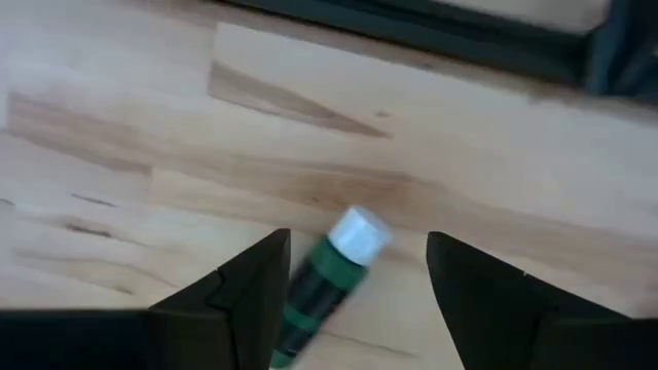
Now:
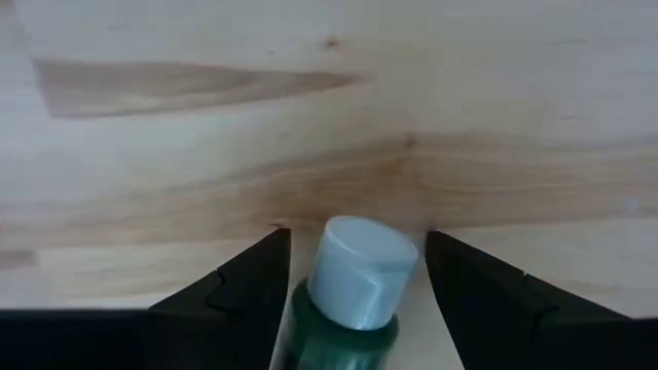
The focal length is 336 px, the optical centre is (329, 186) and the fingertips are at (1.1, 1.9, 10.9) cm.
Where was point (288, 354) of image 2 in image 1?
[307, 265]
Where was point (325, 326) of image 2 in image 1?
[337, 256]
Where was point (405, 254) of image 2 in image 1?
[388, 232]
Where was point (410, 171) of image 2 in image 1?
[399, 193]
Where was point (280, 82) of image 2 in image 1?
[347, 123]
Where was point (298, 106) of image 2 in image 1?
[351, 139]
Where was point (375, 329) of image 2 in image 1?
[363, 264]
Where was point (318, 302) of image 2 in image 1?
[336, 244]
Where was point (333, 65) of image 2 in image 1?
[380, 125]
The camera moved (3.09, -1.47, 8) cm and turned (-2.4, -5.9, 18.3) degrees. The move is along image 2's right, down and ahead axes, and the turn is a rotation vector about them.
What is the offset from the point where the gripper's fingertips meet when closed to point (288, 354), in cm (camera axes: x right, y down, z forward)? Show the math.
In image 1: (307, 265)
Lens distortion: small
Without the rotation = (307, 265) rotated by (2.4, 5.9, -18.3) degrees = (365, 248)
Shift in y = 248 − 354 = -106 px
Pixels from centre = 248 − 186 = 62 px
Depth = (focal length × move down − pixels from centre × move ahead) / shift = (336 × (-1.47) − 62 × 8) / (-106) = (-493.92 − 496) / (-106) = -989.92 / (-106) = 9.3 cm
Right of the camera = (x − centre x) × depth / focal length = (288 − 329) × 9.3 / 336 = -1.1 cm
Down from the camera = (y − centre y) × depth / focal length = (354 − 186) × 9.3 / 336 = 4.7 cm
Offset = (right, down, depth) − fingertips = (-1.1, 4.7, 9.3) − (1.1, 1.9, 10.9) = (-2.2, 2.8, -1.6) cm
Between the fingers? no
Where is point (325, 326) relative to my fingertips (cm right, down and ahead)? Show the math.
In image 1: (337, 256)
Lens distortion: small
Without the rotation = (337, 256) rotated by (2.4, 5.9, -18.3) degrees = (391, 231)
Shift in y = 231 − 326 = -95 px
Pixels from centre = 231 − 186 = 45 px
Depth = (focal length × move down − pixels from centre × move ahead) / shift = (336 × (-1.47) − 45 × 8) / (-95) = (-493.92 − 360) / (-95) = -853.92 / (-95) = 9.0 cm
Right of the camera = (x − centre x) × depth / focal length = (325 − 329) × 9.0 / 336 = -0.1 cm
Down from the camera = (y − centre y) × depth / focal length = (326 − 186) × 9.0 / 336 = 3.8 cm
Offset = (right, down, depth) − fingertips = (-0.1, 3.8, 9.0) − (1.1, 1.9, 10.9) = (-1.2, 1.9, -1.9) cm
Between the fingers? maybe
